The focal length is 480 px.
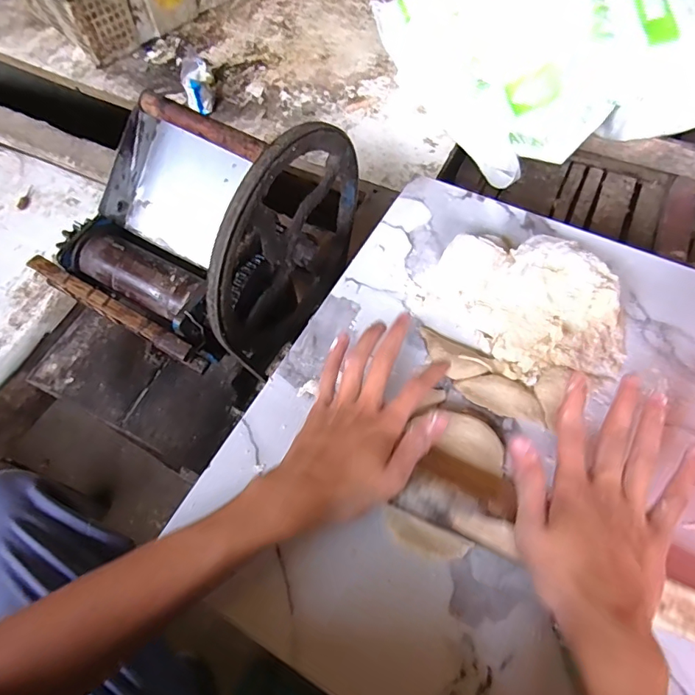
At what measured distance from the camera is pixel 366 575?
0.37m

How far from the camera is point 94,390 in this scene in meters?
0.70

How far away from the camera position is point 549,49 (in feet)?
2.64

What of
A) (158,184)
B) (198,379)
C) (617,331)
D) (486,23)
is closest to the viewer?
(617,331)

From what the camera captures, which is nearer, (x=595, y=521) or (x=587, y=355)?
(x=595, y=521)

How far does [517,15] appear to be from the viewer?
820 mm

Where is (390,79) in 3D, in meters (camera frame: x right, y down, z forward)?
(0.090, -0.562, 1.010)

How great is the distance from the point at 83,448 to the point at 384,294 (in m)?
1.09

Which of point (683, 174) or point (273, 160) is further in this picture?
point (683, 174)

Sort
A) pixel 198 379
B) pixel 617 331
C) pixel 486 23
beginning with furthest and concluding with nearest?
pixel 486 23, pixel 198 379, pixel 617 331

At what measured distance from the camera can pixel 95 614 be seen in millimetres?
291

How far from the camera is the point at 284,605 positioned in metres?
0.36

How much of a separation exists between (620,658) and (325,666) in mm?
193

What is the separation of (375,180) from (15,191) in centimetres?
69.1

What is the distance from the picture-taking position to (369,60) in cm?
103.8

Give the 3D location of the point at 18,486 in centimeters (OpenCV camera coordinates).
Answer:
(-28.0, 11.8, 41.0)

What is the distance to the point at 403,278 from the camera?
50.6cm

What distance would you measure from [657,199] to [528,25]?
48.5cm

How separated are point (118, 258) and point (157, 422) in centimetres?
25.9

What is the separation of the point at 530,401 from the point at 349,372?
16.7 centimetres

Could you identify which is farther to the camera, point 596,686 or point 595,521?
point 595,521

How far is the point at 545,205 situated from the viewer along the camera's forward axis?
1054 mm

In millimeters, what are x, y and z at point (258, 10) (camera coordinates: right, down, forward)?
(-209, -795, 1138)
